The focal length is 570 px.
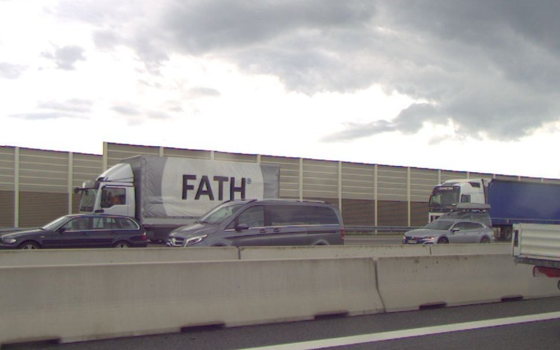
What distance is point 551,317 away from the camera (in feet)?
17.8

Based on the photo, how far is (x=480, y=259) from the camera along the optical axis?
18.8ft

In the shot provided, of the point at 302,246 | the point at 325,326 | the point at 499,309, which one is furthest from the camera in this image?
the point at 302,246

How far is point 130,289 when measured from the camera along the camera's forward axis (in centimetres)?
650

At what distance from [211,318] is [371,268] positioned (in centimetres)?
286

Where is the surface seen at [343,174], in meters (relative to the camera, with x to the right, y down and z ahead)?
(5.25, -0.03, 48.75)

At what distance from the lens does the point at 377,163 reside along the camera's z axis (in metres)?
51.1

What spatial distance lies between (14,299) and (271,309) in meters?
3.20

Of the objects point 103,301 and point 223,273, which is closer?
point 103,301

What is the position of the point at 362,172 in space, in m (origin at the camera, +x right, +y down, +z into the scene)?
(7.01, -0.14, 50.01)

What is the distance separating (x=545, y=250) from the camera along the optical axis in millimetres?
5221

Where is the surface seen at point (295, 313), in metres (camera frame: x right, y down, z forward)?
(0.19, 1.78, 7.57)

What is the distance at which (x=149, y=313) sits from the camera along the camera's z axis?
21.3 feet

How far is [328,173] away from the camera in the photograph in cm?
4787

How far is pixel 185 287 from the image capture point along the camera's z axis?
270 inches

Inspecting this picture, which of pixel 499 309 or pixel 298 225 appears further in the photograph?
pixel 298 225

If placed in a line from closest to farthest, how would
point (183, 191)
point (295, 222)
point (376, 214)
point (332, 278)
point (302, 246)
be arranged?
point (332, 278), point (302, 246), point (295, 222), point (183, 191), point (376, 214)

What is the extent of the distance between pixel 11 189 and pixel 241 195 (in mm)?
23242

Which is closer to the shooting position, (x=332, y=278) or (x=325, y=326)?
(x=325, y=326)

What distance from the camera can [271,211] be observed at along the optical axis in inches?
620

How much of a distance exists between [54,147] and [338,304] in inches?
1494

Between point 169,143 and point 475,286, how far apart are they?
35272 mm

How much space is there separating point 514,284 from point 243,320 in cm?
316
